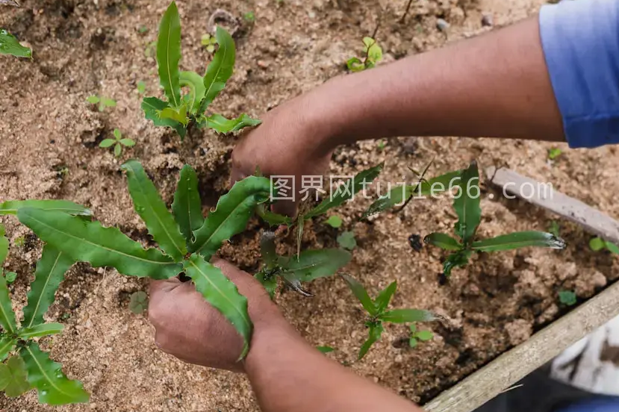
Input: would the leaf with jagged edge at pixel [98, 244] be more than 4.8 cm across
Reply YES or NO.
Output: NO
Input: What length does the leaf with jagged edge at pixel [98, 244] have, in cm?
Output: It's 11.7 cm long.
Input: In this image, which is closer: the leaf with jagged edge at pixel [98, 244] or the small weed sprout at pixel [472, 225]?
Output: The leaf with jagged edge is nearer.
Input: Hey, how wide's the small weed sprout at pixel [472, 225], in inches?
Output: Looks like 4.6 in.
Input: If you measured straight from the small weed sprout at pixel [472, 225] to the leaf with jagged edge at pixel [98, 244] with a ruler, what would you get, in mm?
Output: Straight line: 297 mm.
